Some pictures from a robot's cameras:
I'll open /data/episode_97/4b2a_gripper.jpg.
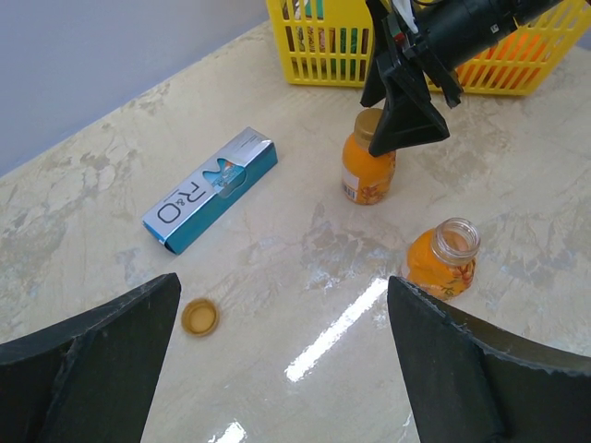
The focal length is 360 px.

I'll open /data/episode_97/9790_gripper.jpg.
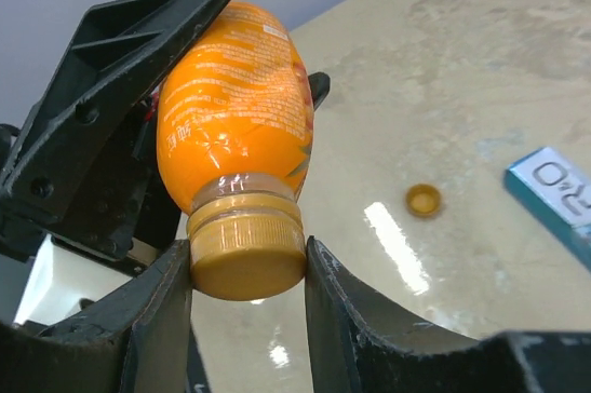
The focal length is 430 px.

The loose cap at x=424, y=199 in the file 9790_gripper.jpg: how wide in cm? 4.0
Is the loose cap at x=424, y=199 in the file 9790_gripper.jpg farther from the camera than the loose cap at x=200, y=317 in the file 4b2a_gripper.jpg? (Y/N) Y
